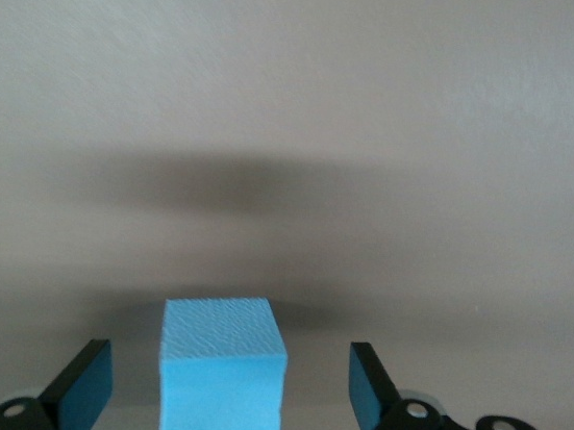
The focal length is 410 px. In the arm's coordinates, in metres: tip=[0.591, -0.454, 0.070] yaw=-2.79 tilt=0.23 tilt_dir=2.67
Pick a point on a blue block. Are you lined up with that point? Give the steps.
Blue block: pixel (224, 370)
Going straight down, the gripper lands at: (219, 271)
Offset right in the picture ≈ -0.003 m
Offset up in the picture ≈ -0.021 m
Picture right, in the arm's axes = (cos(yaw), sin(yaw)) = (cos(-2.79), sin(-2.79)) = (-0.939, -0.344)
Picture up, in the arm's axes = (-sin(yaw), cos(yaw)) = (0.344, -0.939)
Move = offset right × picture right + offset up × picture up = -0.003 × (-0.939, -0.344) + (-0.021) × (0.344, -0.939) = (-0.004, 0.021) m
New position = tip + move = (0.591, -0.454) + (-0.004, 0.021) = (0.587, -0.433) m
Length of the move = √((-0.004)² + 0.021²) = 0.021 m
Lined up (within 0.02 m)? 0.021 ≥ 0.02, so no
